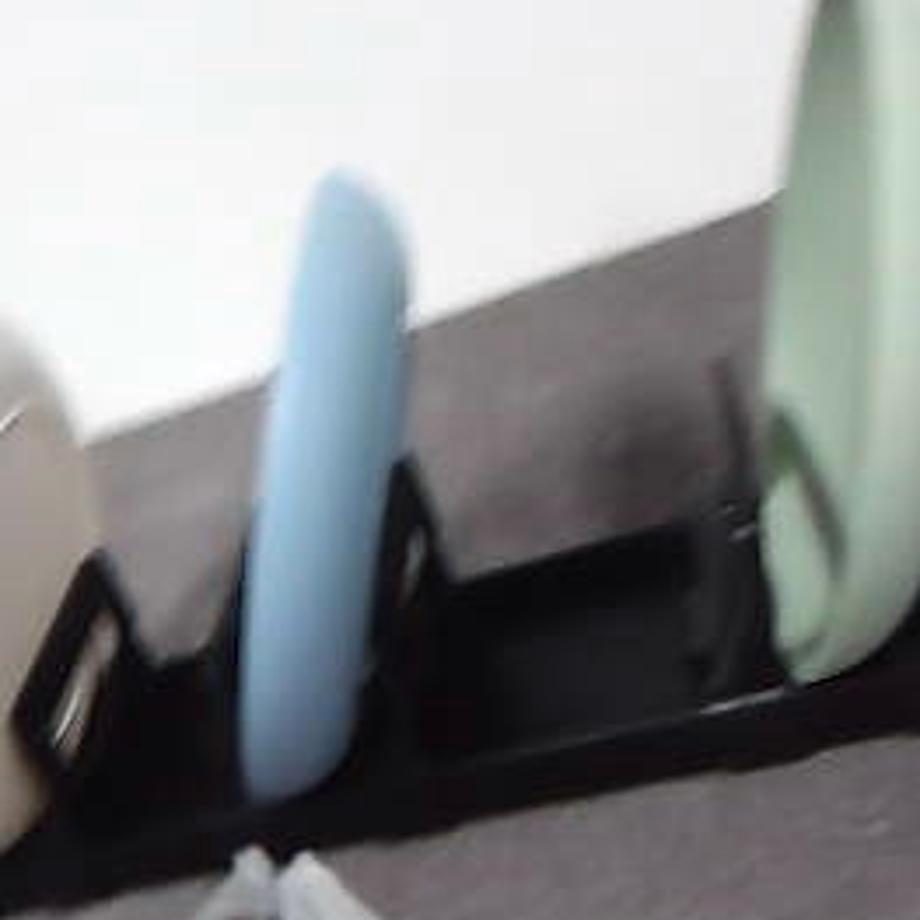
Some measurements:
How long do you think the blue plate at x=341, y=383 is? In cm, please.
17.6 cm
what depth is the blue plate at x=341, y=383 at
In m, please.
0.401 m
